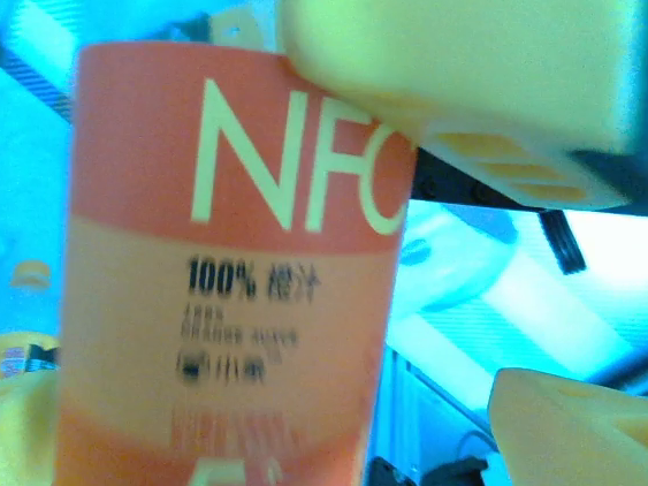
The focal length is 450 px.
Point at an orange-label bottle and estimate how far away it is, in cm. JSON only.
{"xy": [239, 198], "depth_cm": 5.5}
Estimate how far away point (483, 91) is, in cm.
4.5
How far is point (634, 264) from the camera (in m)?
0.543
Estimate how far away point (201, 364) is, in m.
0.059
